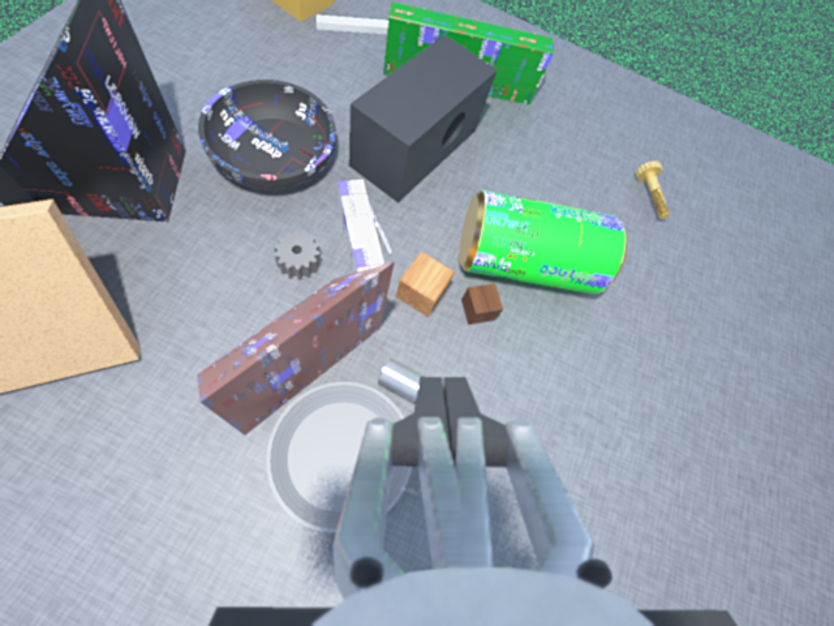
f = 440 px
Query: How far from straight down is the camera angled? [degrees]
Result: 25°
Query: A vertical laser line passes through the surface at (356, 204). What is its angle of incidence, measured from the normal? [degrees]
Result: 0°
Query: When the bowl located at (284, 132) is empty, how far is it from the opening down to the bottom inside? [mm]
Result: 27mm
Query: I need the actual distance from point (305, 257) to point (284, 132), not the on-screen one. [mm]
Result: 143mm
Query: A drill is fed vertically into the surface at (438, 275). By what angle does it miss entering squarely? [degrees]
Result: 0°
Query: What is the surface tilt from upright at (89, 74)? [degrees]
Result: 0°
